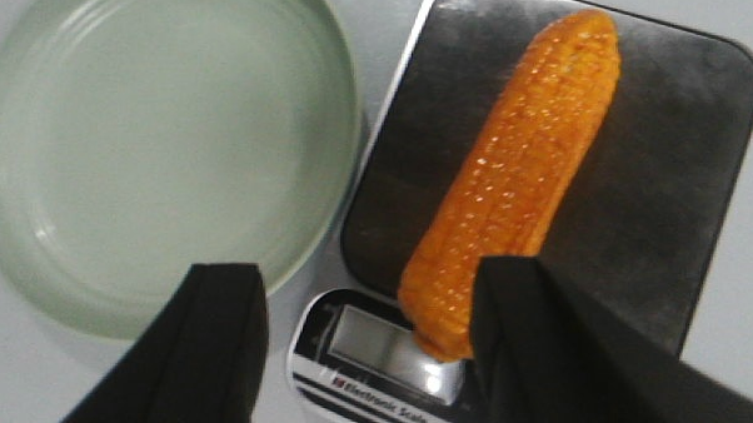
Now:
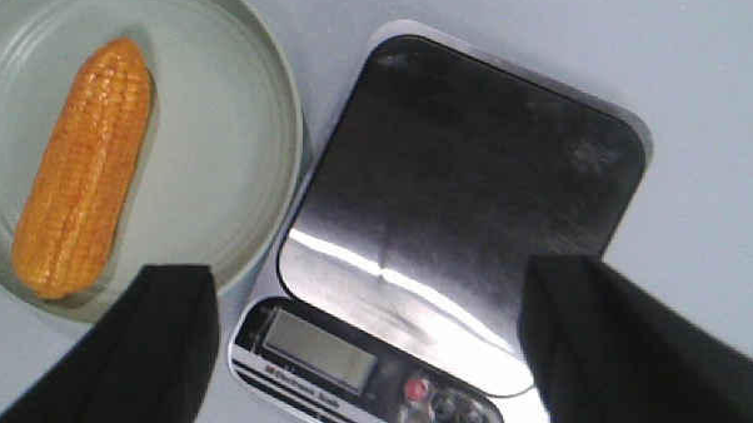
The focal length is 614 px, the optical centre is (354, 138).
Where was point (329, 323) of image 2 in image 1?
[406, 316]
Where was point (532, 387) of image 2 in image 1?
hidden
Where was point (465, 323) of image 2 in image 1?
hidden
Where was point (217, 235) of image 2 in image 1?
[267, 231]
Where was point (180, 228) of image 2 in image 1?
[226, 227]
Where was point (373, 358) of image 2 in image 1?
hidden
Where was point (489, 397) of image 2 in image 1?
hidden
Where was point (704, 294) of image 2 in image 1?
out of view
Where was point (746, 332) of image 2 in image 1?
out of view
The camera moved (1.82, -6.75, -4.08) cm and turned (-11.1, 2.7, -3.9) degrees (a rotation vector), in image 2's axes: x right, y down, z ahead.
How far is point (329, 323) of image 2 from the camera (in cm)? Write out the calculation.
Match in image 1: (406, 316)
Lens distortion: small
Without the rotation = (406, 316) rotated by (11.1, -2.7, 3.9) degrees = (368, 194)
Shift in y = 194 - 323 = -129 px
Pixels from centre = 194 - 138 = 56 px
Depth = (focal length × move down - pixels from centre × move ahead) / shift = (614 × (-6.75) - 56 × (-4.08)) / (-129) = (-4144.5 - (-228.48)) / (-129) = -3916.02 / (-129) = 30.4 cm
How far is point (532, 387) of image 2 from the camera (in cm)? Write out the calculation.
Match in image 1: hidden, so can't triangulate
Estimated depth ≈ 28.9 cm
